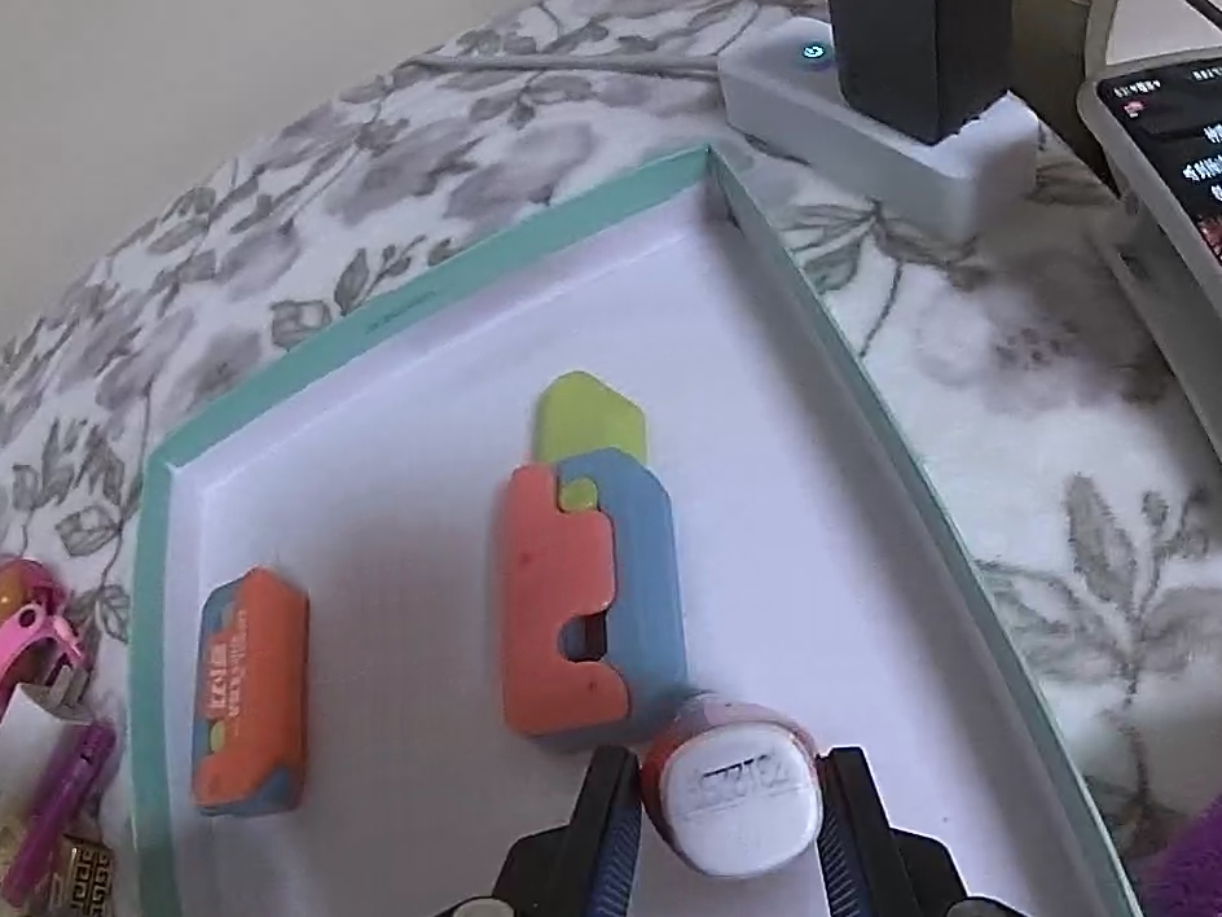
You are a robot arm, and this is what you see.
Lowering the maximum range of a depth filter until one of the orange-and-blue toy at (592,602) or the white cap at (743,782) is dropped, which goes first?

the orange-and-blue toy

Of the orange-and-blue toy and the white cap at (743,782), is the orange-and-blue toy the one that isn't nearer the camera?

yes

